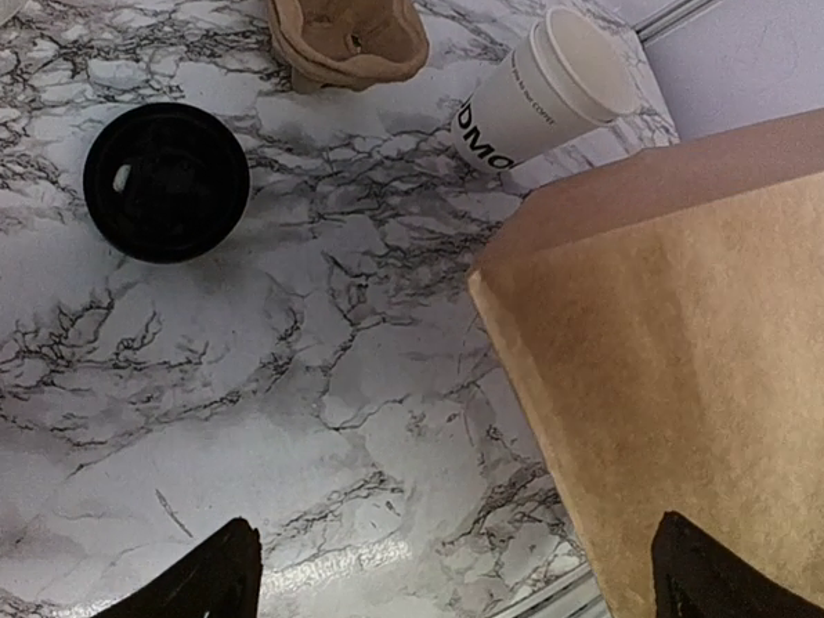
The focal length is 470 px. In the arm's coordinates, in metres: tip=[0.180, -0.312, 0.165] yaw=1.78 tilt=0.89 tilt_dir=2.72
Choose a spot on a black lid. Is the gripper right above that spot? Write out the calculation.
Black lid: at (167, 167)
Spot straight below the gripper: (275, 473)
Gap right in the image ≈ -0.075 m
Gap up in the image ≈ 0.155 m
Image right, in the arm's axes = (cos(yaw), sin(yaw)) = (cos(1.78), sin(1.78)) = (-0.208, 0.978)
Image up, in the arm's axes = (-sin(yaw), cos(yaw)) = (-0.978, -0.208)
Move = gap right × image right + gap up × image up = -0.075 × (-0.208, 0.978) + 0.155 × (-0.978, -0.208) = (-0.136, -0.106) m
New position = tip + move = (0.180, -0.312) + (-0.136, -0.106) = (0.044, -0.418) m
Length of the move = √((-0.136)² + (-0.106)²) = 0.172 m
Lined up (within 0.02 m)? 0.172 ≥ 0.02, so no
